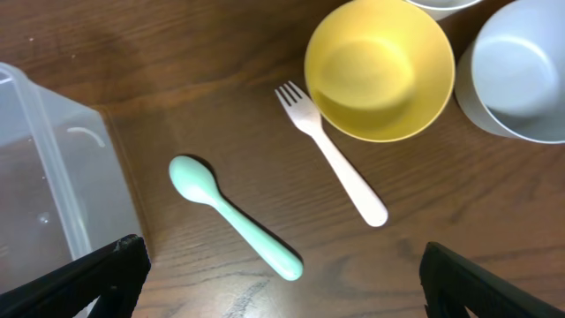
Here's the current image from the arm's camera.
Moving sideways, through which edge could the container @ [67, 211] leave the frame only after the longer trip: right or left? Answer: Right.
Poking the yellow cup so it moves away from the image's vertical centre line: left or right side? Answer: Left.
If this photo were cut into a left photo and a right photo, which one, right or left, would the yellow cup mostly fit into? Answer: Right.
